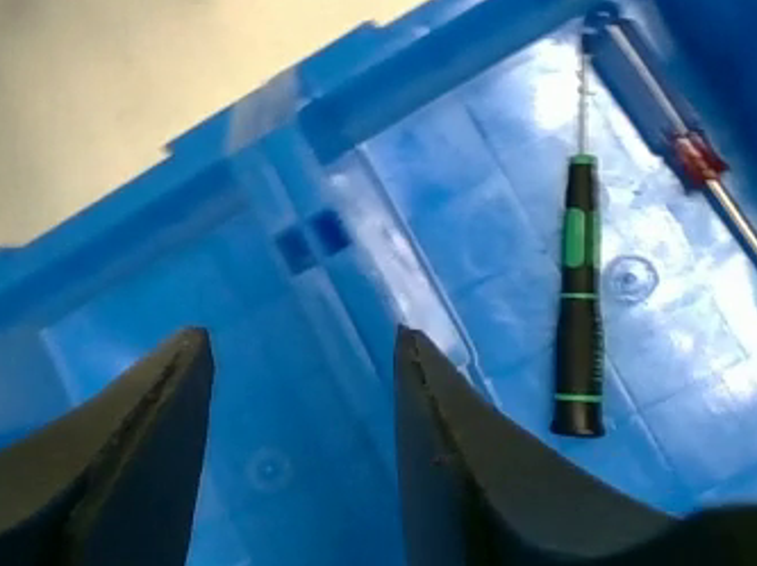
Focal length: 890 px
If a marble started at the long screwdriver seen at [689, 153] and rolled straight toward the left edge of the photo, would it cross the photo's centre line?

Yes

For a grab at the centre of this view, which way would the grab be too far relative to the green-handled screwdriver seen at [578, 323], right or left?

Left

